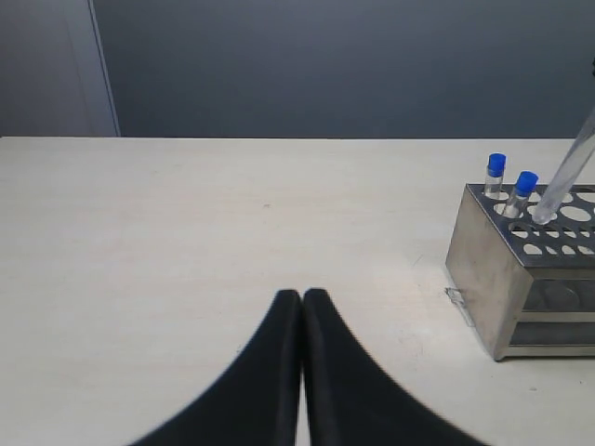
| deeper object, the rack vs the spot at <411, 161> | The spot at <411, 161>. |
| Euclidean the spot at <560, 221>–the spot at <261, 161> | 0.387 m. |
